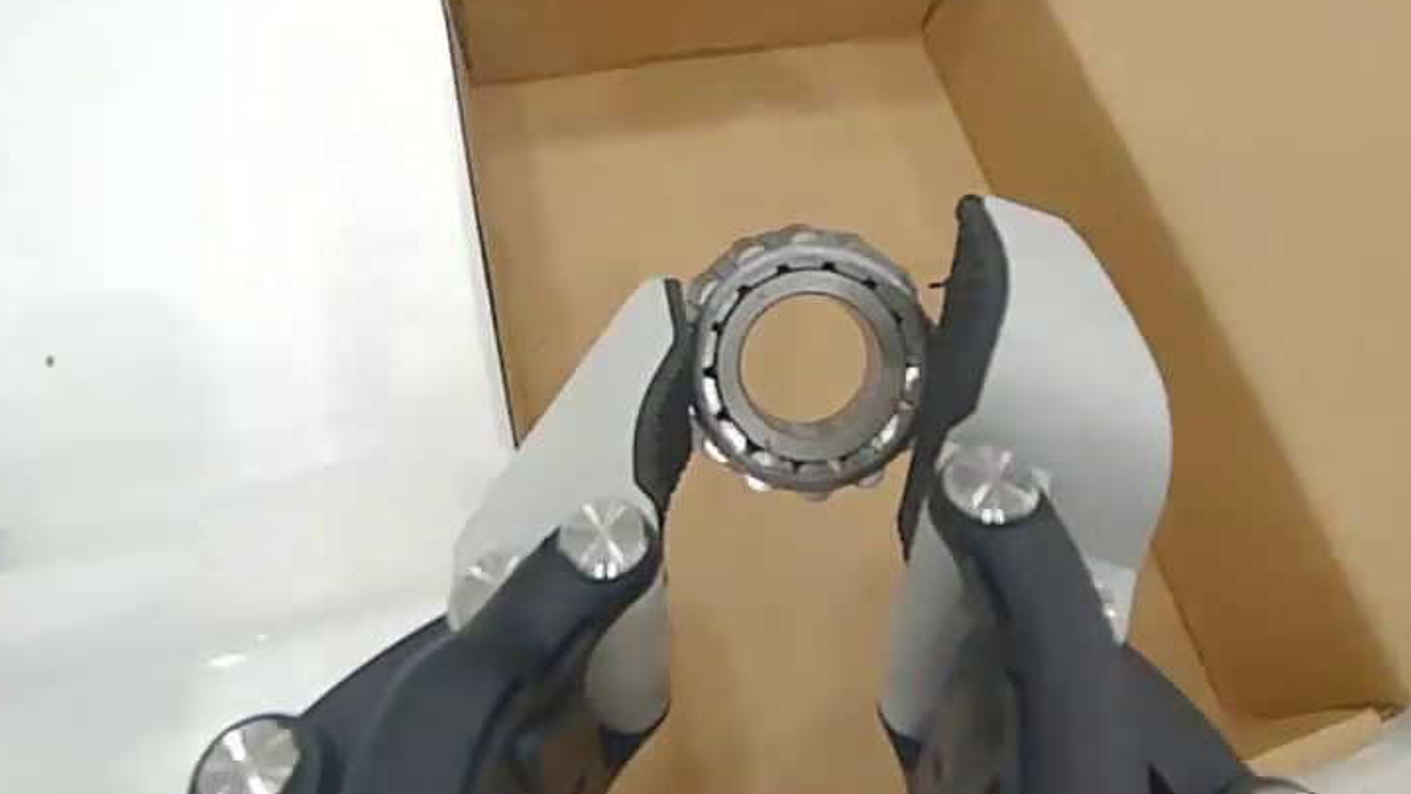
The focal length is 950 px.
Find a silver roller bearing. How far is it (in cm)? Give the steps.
Pixel: (826, 453)
Endpoints: (803, 226), (817, 497)
Span in pixels = sqrt((817 - 803)**2 + (497 - 226)**2) = 271 px
Physical span ~ 3.5 cm
Depth = focal length * physical span / span in pixels = 950 * 3.5 / 271 = 12.3 cm
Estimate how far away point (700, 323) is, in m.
0.121
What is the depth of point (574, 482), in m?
0.095
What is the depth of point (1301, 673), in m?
0.264
